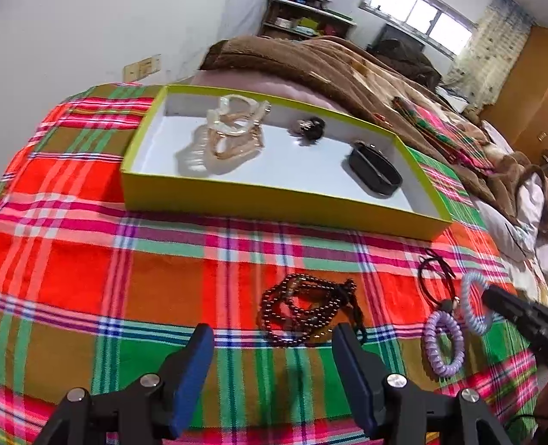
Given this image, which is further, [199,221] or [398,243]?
[398,243]

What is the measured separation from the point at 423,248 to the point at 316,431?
192mm

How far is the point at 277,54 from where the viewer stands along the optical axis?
437mm

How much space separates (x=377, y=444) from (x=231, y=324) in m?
0.113

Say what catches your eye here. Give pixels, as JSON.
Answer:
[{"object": "black band", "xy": [377, 176]}, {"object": "thin dark cord", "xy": [435, 274]}, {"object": "lilac coil band", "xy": [444, 343]}, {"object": "dark bead strand", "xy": [306, 313]}]

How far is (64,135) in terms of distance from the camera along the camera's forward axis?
7.42 inches

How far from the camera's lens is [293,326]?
14.1 cm

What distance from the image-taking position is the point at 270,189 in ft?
0.528

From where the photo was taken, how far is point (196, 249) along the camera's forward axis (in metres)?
0.154

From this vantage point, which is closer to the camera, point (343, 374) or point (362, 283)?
point (343, 374)

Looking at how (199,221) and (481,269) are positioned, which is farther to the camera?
(481,269)

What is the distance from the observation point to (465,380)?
0.475ft

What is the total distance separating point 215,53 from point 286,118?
29.2cm

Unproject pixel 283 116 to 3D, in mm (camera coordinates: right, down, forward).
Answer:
(10, -118, 277)

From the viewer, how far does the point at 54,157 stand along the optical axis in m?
0.168

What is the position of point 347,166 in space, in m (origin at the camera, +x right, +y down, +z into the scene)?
(0.077, -0.061, 0.268)

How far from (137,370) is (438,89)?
2740mm

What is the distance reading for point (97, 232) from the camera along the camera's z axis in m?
0.139
